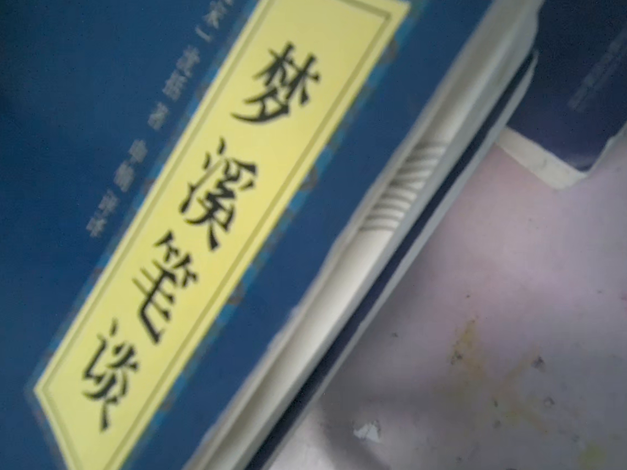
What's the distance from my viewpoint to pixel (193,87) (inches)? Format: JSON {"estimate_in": 3.4}
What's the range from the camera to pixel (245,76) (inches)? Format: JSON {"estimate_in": 3.1}
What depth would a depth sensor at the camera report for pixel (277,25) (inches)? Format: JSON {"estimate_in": 3.0}
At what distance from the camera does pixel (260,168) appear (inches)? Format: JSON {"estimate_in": 2.8}
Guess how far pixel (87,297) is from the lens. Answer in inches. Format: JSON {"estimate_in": 3.6}
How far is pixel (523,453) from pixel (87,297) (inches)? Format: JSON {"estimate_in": 4.7}
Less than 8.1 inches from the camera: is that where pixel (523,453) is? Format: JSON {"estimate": true}
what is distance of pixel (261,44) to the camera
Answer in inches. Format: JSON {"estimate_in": 3.1}
